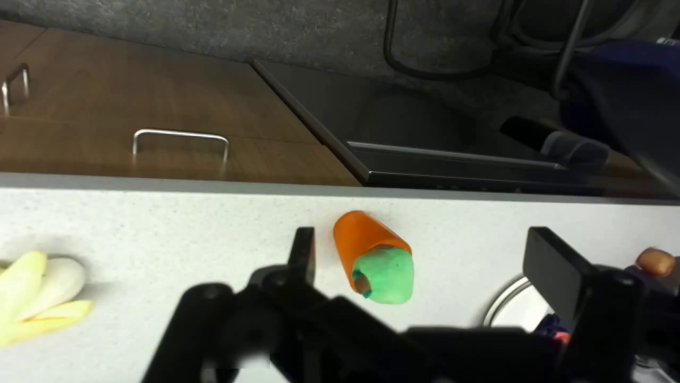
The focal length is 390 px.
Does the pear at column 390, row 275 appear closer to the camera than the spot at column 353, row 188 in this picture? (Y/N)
Y.
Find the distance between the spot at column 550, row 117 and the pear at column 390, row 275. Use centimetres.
181.5 centimetres.
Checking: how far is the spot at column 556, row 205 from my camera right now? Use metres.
0.656 metres.
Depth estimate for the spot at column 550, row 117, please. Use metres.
1.867 metres.
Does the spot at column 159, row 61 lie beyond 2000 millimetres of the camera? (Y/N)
N.
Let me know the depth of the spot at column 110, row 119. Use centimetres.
52.1 centimetres.
